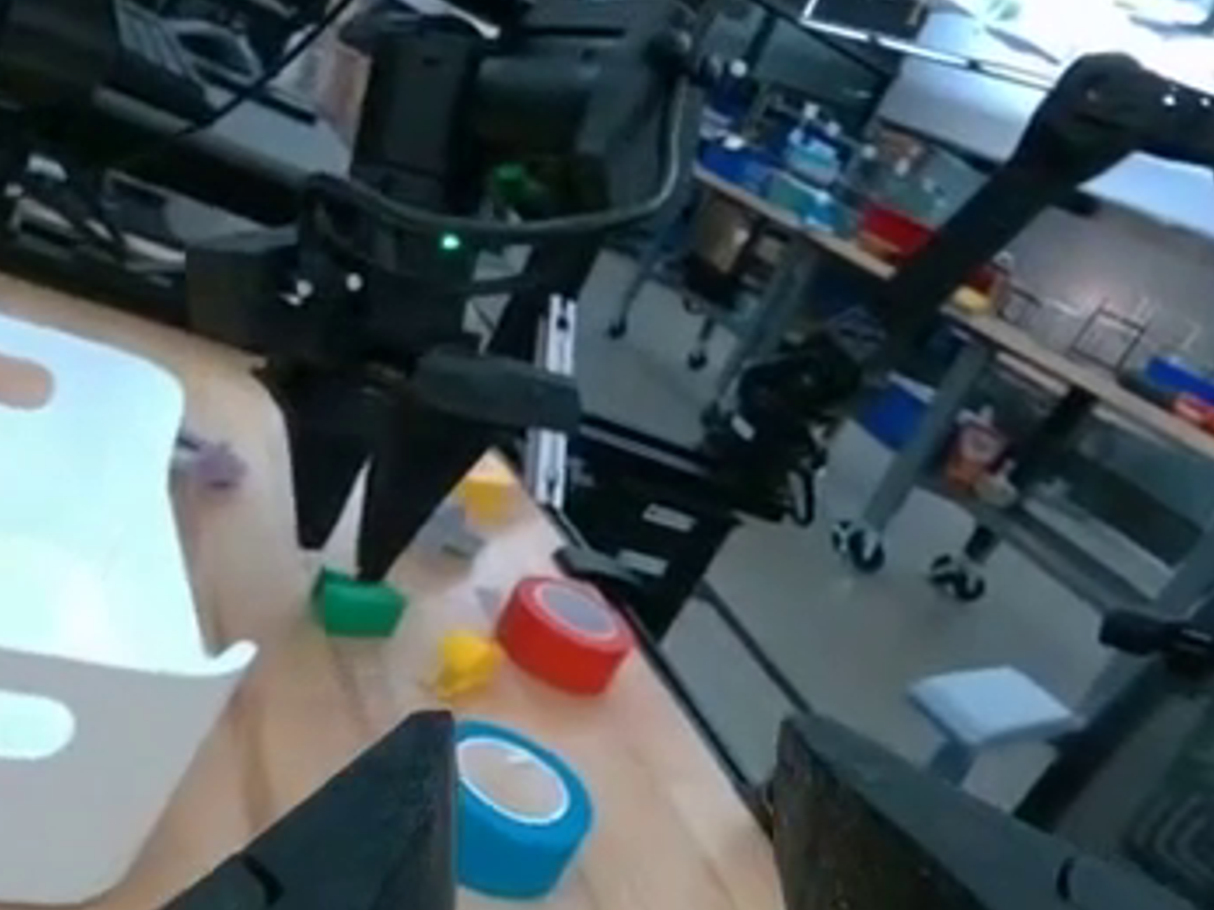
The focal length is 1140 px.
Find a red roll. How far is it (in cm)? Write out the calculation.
Location: (568, 642)
Opposite edges: (505, 604), (620, 662)
Size in pixels = √((620 - 505)² + (662 - 604)²) = 129 px
Actual size ≈ 6.0 cm
Depth = focal length · actual size / size in pixels = 1140 · 6.0 / 129 = 53.0 cm
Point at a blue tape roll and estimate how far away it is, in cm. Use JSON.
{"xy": [530, 806], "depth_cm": 38.0}
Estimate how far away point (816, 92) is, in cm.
513.1
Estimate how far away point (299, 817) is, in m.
0.081
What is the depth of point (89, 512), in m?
0.424
